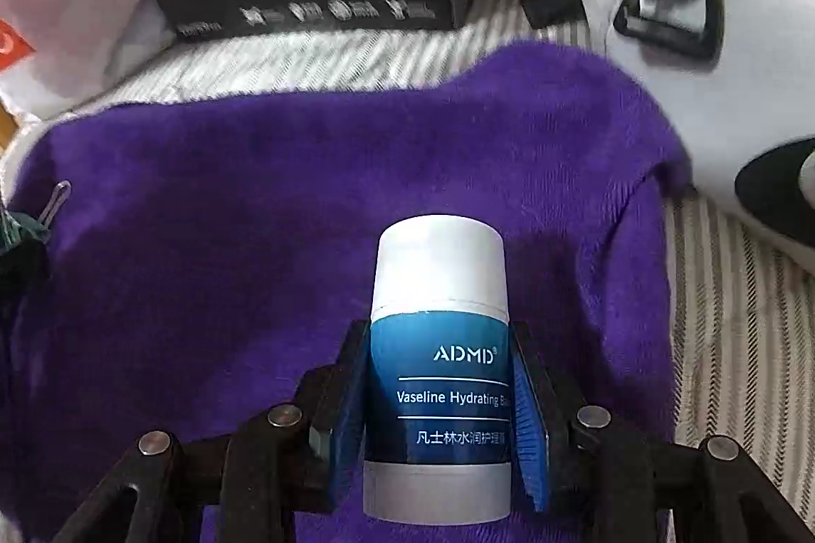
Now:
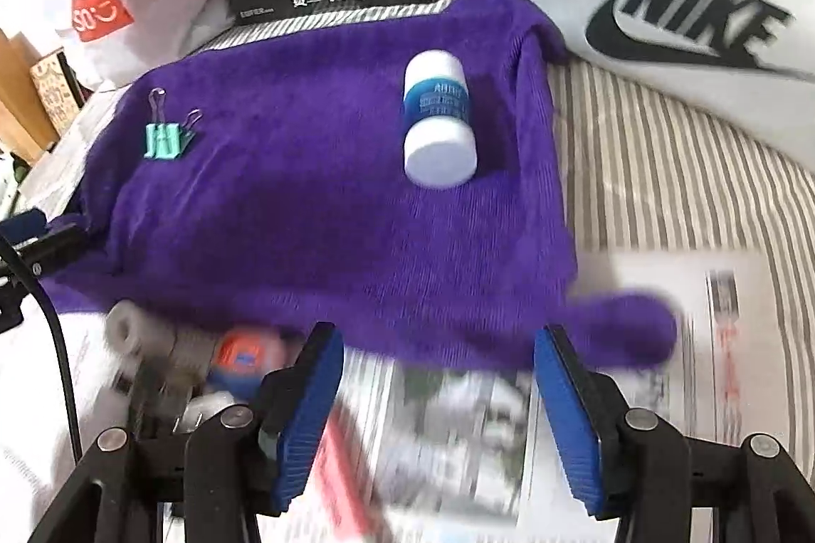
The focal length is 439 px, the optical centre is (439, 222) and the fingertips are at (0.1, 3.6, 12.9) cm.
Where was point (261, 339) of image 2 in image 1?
out of view
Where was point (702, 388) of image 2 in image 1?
out of view
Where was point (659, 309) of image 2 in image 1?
out of view
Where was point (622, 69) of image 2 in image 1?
[780, 244]
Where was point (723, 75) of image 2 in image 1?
out of view
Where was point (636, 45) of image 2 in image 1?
out of view
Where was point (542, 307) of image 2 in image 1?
out of view
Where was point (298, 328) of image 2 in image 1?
out of view
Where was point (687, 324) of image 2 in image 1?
out of view
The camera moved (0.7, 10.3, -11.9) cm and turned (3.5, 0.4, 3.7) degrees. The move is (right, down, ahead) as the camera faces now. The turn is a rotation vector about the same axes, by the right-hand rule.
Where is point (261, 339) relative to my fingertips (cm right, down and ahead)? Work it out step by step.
Match in image 1: out of view, so can't triangulate
Depth ~ 18.0 cm
Right of the camera ~ -8.0 cm
Down from the camera ~ 5.2 cm
From the fingertips = (right, down, depth) - fingertips = (-8.0, 5.2, 18.0) - (0.1, 3.6, 12.9) = (-8.1, 1.6, 5.1) cm
If I closed now, would that point be between the fingertips? no
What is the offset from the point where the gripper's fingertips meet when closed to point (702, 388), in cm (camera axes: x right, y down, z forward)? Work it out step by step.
Match in image 1: out of view, so can't triangulate
Depth ~ 14.9 cm
Right of the camera ~ 10.9 cm
Down from the camera ~ 6.9 cm
From the fingertips = (right, down, depth) - fingertips = (10.9, 6.9, 14.9) - (0.1, 3.6, 12.9) = (10.8, 3.3, 2.0) cm
If I closed now, would that point be between the fingertips? no
